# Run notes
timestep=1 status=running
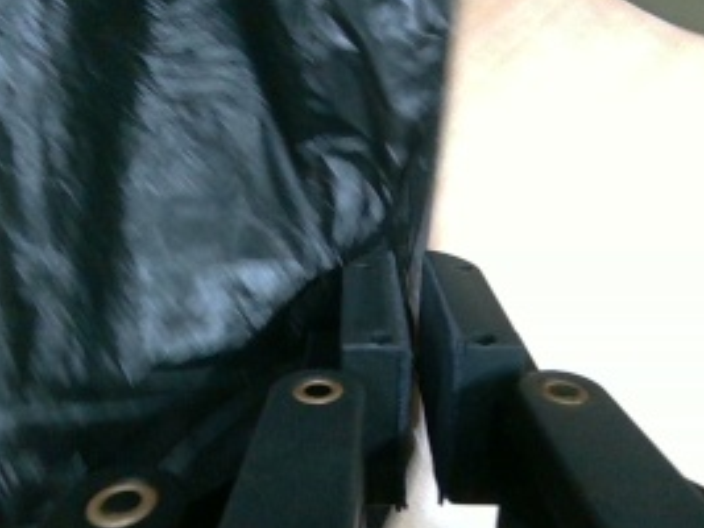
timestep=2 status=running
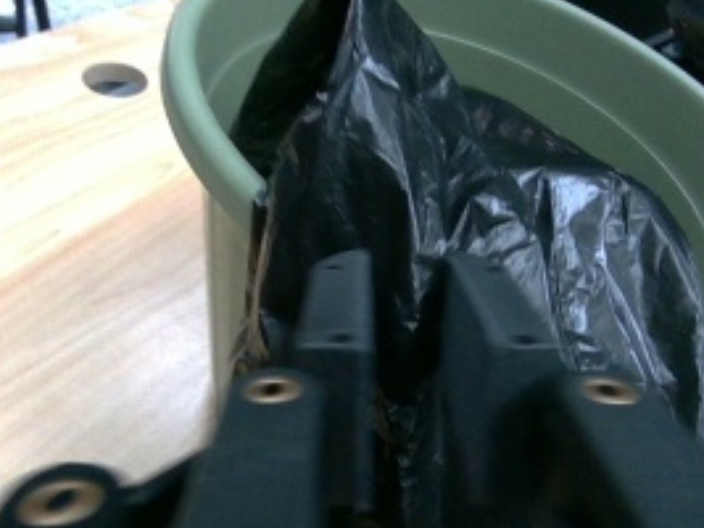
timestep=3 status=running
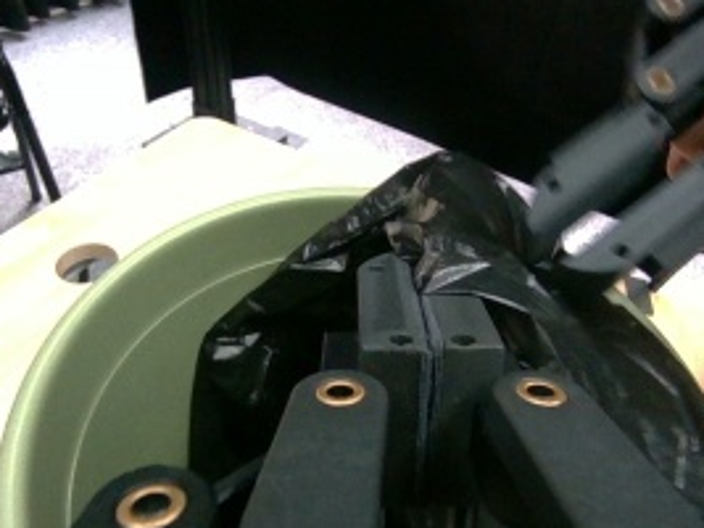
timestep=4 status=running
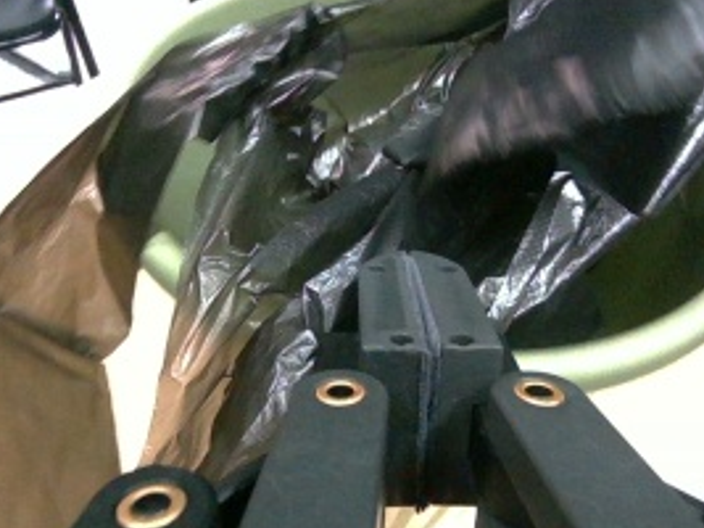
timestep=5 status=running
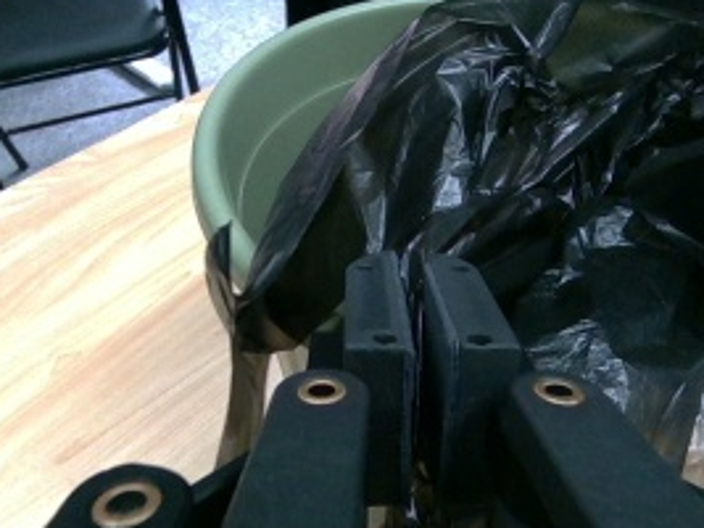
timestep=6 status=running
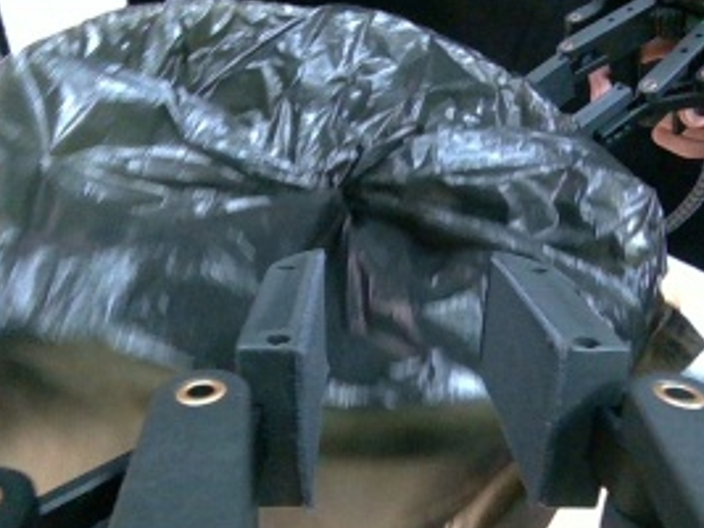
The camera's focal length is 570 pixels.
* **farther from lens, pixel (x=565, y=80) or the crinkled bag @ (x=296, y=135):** pixel (x=565, y=80)
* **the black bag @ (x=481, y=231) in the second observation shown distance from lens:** 129 millimeters
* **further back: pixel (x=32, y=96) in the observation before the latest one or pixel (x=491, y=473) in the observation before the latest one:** pixel (x=32, y=96) in the observation before the latest one
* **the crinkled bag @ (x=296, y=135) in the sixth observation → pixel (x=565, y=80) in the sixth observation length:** 155 millimeters
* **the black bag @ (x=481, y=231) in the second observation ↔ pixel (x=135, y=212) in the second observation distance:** 309 millimeters
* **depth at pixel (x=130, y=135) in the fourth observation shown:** 181 millimeters
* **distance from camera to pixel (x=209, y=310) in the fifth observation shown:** 392 millimeters
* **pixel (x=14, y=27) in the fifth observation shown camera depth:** 1065 millimeters
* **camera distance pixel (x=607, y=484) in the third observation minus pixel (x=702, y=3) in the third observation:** -89 millimeters
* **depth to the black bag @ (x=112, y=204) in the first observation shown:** 102 millimeters
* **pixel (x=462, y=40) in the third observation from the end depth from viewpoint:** 185 millimeters
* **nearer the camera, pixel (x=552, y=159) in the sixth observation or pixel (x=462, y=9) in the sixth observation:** pixel (x=552, y=159) in the sixth observation
